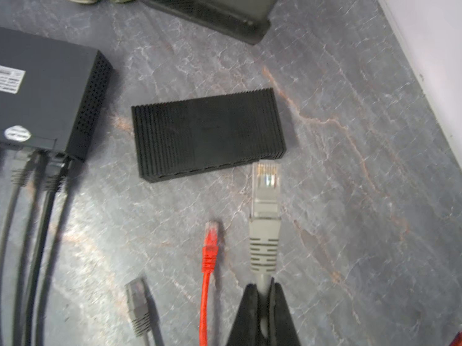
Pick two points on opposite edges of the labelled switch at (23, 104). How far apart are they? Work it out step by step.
True size ≈ 10.0 cm
Edges: (15, 144), (38, 35)
Apparent size = sqrt((38 - 15)^2 + (144 - 35)^2) = 111 px
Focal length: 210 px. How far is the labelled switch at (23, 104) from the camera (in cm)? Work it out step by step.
Distance = focal length * true size / apparent size = 210 * 10.0 / 111 = 18.9 cm
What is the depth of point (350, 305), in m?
0.218
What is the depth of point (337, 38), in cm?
27.1
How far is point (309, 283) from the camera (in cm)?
21.6
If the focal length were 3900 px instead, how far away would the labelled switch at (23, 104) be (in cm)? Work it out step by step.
Distance = focal length * true size / apparent size = 3900 * 10.0 / 111 = 351.4 cm
